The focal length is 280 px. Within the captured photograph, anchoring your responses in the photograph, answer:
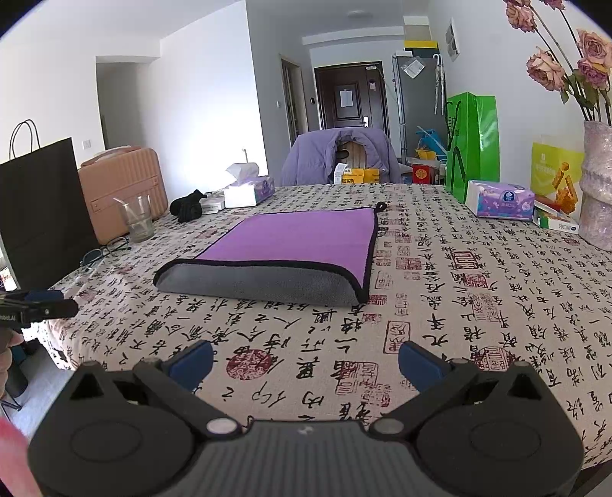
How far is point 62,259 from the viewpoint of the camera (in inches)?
19.25

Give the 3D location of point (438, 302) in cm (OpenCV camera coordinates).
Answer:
(14.1, 2.9, 28.4)

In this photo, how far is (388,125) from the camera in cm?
433.4

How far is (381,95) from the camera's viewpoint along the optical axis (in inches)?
161.12

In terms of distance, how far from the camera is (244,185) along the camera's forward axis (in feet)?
2.396

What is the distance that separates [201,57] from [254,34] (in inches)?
27.10

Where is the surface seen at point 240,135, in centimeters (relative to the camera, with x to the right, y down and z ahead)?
(-76.4, -159.3, 289.2)

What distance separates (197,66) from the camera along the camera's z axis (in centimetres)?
251.8

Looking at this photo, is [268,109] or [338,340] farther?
[268,109]

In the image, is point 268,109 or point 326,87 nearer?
point 268,109

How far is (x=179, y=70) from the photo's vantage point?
2.583 metres

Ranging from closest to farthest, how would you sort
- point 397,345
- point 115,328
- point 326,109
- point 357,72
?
point 397,345 < point 115,328 < point 357,72 < point 326,109

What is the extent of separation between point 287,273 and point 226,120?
3.209 meters

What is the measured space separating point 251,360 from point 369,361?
0.103 meters

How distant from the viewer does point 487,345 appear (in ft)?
0.708

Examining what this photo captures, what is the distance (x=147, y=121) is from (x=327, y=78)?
3.125 metres

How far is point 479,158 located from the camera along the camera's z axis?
0.534 m

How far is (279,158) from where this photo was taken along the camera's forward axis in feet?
10.882

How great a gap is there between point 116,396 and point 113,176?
809mm

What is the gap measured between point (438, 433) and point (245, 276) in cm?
30.3

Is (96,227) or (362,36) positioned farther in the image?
(362,36)

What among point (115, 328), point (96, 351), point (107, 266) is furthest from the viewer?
point (107, 266)

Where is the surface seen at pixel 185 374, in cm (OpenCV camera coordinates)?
(-4.7, 3.8, 9.8)
